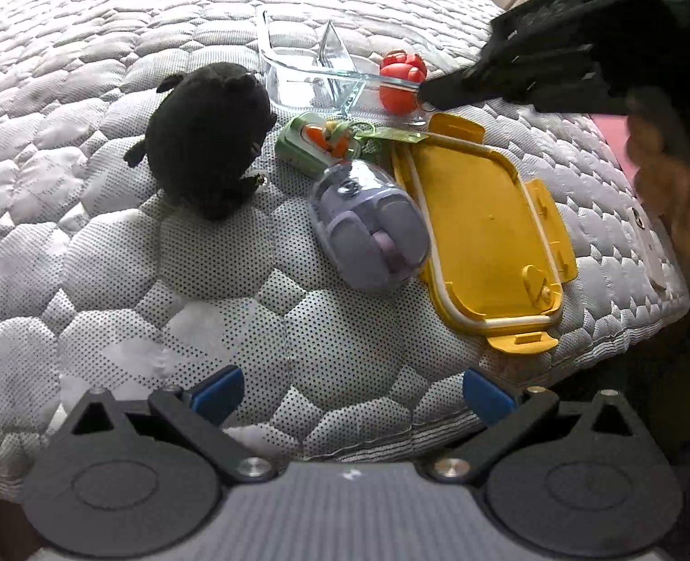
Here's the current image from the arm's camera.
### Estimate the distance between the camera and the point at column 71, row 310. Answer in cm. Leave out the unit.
15.2

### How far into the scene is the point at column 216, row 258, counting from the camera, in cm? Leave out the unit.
19.1

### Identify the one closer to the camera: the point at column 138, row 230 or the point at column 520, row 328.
point at column 138, row 230

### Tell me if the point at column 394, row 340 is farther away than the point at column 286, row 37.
no

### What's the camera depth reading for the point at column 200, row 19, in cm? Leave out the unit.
29.5

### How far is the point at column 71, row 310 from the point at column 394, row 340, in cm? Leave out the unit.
20.3

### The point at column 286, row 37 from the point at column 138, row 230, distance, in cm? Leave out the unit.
28.5

